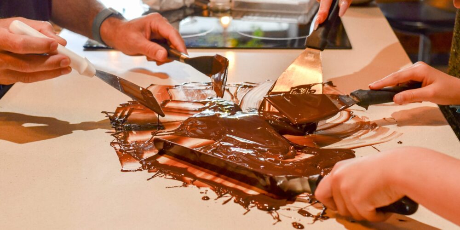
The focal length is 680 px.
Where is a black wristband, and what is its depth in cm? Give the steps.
Pixel: (101, 20)
Edges: (92, 38), (112, 8)
Span in pixels = √((112 − 92)² + (38 − 8)²) = 36 px
Physical span ≈ 7.0 cm
Distance from the camera = focal length × physical span / span in pixels = 680 × 7.0 / 36 = 132.2 cm
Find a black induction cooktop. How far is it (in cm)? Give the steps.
Pixel: (244, 30)
Edges: (89, 41), (345, 33)
Span in pixels = √((345 − 89)² + (41 − 33)²) = 256 px
Physical span ≈ 53.2 cm
Distance from the camera = focal length × physical span / span in pixels = 680 × 53.2 / 256 = 141.3 cm
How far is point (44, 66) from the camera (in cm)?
101.7
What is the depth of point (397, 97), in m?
1.019
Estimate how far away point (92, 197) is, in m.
0.905
